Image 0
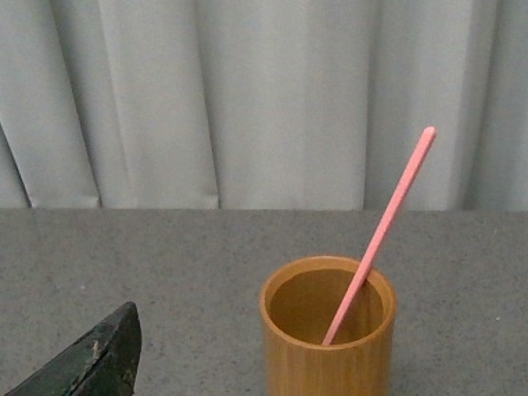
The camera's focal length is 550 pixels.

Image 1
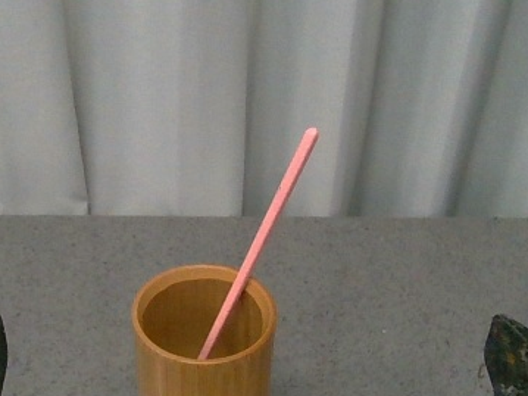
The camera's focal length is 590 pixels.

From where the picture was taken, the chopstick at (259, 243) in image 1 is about 340 millimeters away.
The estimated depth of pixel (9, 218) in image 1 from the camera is 605 millimeters.
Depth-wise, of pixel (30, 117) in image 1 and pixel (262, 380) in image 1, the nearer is pixel (262, 380) in image 1.
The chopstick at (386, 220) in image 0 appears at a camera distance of 329 millimeters.
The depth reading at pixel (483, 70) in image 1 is 627 millimeters.
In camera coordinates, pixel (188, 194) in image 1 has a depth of 624 millimeters.
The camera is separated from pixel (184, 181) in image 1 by 613 millimeters.
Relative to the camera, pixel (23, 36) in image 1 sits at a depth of 507 millimeters.
